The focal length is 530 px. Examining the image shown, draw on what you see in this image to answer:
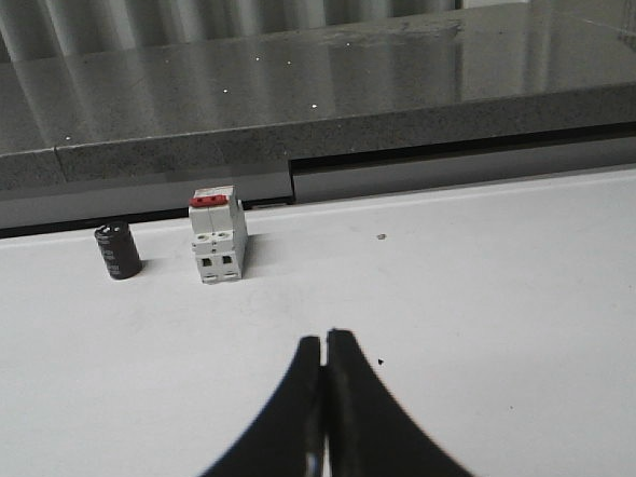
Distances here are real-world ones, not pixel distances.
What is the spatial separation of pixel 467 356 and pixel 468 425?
59mm

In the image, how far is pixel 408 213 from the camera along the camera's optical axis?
549 millimetres

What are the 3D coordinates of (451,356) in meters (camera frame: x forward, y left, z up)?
(0.361, -0.090, -0.080)

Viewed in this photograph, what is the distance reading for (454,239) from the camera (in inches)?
19.50

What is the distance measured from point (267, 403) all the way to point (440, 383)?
28.1cm

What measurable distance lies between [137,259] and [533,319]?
1.147 feet

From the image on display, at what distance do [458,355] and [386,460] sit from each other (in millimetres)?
309

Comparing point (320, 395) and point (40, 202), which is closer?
point (320, 395)

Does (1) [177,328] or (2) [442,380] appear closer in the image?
(2) [442,380]

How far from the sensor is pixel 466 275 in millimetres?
442

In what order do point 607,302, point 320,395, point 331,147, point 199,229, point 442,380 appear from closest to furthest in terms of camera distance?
point 320,395
point 442,380
point 607,302
point 199,229
point 331,147

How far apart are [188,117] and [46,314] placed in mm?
251

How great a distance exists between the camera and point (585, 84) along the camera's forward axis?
1.760 feet

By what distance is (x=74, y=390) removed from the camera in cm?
37.8

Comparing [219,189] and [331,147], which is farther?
[331,147]

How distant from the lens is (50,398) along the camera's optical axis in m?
0.37

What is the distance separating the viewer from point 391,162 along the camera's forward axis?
22.88 inches

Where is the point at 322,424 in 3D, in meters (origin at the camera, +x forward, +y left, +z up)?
(0.086, -0.001, -0.030)

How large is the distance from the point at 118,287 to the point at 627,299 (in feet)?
1.38

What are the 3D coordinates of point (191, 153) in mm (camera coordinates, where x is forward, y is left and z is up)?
(547, 130, 87)

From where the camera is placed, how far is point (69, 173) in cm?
55.1

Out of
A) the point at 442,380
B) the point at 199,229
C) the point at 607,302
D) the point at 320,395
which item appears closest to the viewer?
the point at 320,395

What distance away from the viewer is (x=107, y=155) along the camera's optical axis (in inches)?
21.42
